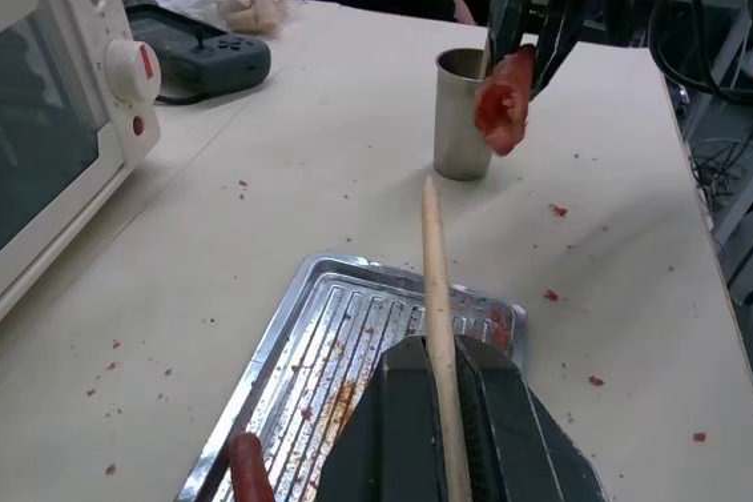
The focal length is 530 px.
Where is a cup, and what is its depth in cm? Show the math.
Pixel: (463, 113)
Edges: (462, 48), (462, 180)
Apparent size = 180 - 48 = 132 px
True size: about 9.7 cm
Depth = focal length * true size / apparent size = 530 * 9.7 / 132 = 38.9 cm
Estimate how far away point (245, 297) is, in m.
0.32
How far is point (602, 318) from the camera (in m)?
0.32
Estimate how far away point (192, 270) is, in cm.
33.1
